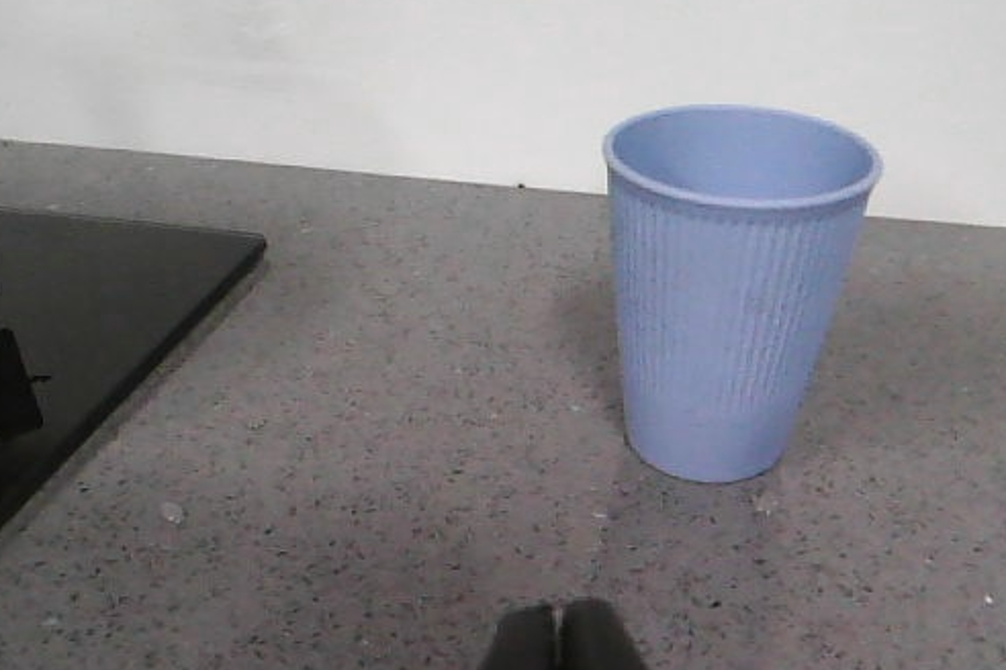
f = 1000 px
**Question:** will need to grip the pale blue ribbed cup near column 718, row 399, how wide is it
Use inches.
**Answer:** 2.6 inches

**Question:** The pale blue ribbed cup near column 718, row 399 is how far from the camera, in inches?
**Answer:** 12.1 inches

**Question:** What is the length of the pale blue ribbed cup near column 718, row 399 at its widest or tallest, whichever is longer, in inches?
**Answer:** 4.8 inches

